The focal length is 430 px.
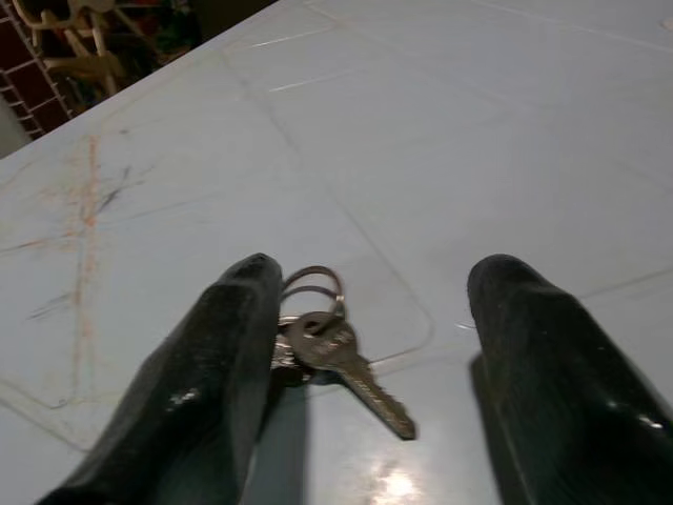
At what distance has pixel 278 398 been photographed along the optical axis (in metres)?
0.123

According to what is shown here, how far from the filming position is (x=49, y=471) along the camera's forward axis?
12.0cm

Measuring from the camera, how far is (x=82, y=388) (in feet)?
0.456

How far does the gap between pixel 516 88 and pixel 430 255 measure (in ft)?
0.525

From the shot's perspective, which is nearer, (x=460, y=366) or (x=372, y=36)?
(x=460, y=366)

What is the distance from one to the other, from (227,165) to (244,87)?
0.116 m

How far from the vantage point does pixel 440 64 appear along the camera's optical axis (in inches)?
11.90

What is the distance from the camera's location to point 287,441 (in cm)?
11.4

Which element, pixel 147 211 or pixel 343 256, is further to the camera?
pixel 147 211

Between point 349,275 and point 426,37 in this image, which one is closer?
point 349,275

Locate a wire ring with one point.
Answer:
(339, 286)

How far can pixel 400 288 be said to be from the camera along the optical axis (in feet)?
0.483

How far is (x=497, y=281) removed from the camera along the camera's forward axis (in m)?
0.089

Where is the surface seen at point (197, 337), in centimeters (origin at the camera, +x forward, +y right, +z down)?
(6.7, -2.2, 1.4)

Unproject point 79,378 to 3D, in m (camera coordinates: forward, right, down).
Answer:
(0.142, -0.085, 0.043)

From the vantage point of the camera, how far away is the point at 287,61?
353 millimetres

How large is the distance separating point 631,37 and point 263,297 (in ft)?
1.113
